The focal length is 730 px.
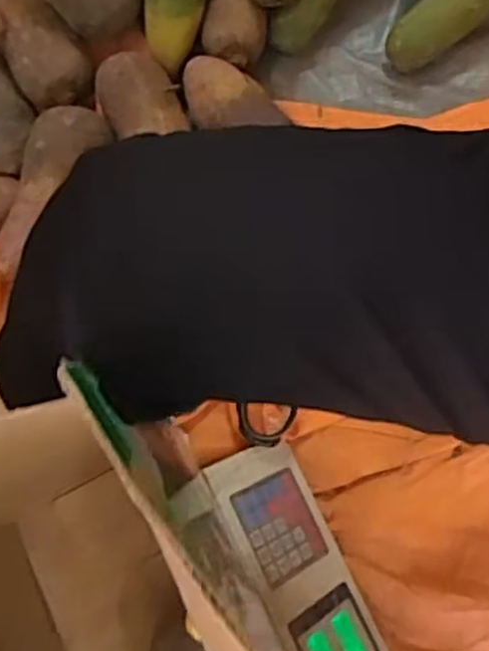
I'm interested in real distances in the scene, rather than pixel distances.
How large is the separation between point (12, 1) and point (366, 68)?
356 millimetres

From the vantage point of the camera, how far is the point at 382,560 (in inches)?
24.99

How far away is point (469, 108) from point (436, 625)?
1.588ft

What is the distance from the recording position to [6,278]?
669 mm

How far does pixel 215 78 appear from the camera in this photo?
66.6cm

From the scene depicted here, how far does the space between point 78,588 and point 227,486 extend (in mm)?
130

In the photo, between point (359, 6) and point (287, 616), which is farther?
point (359, 6)

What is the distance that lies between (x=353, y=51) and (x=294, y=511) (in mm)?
463

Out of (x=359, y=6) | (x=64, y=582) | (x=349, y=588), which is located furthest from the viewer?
(x=359, y=6)

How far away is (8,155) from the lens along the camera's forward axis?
0.69m

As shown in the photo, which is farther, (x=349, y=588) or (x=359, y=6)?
(x=359, y=6)

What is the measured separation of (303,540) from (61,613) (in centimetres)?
19.2

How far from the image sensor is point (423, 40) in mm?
686

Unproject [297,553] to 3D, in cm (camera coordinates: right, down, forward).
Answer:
(4.5, 18.4, 61.1)

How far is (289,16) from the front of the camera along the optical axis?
27.67 inches

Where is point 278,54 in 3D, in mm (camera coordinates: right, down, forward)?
(36, -284, 740)

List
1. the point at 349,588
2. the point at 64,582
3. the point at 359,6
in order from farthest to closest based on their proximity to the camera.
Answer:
the point at 359,6
the point at 349,588
the point at 64,582

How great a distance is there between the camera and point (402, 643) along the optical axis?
628mm

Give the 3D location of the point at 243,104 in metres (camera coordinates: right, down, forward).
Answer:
(0.000, -0.205, 0.659)

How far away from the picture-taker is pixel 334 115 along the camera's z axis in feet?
2.37

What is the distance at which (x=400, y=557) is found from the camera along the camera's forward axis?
2.080 ft

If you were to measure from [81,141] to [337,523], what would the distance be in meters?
0.41
